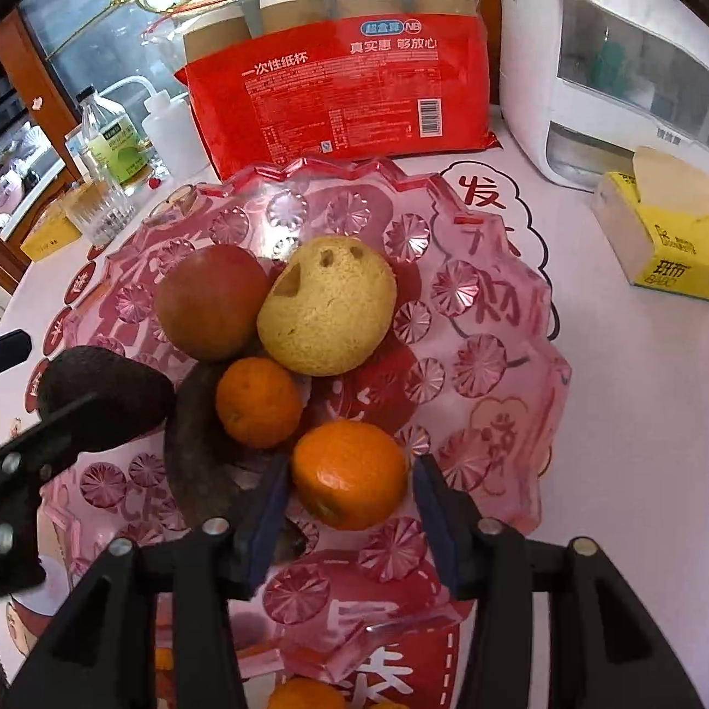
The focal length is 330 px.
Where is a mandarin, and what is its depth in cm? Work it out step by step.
Position in the image: (257, 401)
Opposite edges: (217, 386), (301, 419)
Apparent size = √((301 − 217)² + (419 − 386)²) = 90 px
Actual size ≈ 4.4 cm
Depth = focal length × actual size ÷ apparent size = 330 × 4.4 ÷ 90 = 16.1 cm
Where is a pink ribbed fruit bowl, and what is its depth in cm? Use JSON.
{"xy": [491, 305], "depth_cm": 13.6}
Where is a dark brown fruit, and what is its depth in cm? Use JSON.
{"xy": [192, 446], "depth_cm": 14.5}
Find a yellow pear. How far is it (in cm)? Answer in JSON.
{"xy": [328, 305], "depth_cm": 13.7}
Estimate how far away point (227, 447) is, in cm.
15.7
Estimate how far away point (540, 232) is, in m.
0.216
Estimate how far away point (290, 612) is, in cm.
10.0
